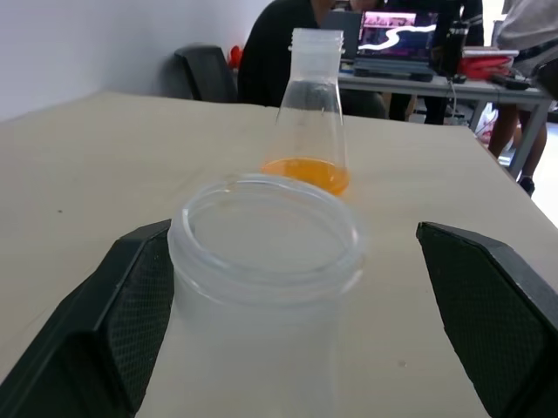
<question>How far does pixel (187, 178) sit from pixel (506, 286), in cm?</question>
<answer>38 cm.</answer>
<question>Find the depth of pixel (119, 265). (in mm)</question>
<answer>67 mm.</answer>
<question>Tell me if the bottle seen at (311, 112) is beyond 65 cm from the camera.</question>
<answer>No.</answer>
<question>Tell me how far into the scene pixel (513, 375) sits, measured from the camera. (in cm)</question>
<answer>6 cm.</answer>
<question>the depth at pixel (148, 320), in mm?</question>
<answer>72 mm.</answer>
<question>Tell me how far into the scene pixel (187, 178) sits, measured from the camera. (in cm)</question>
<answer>41 cm.</answer>
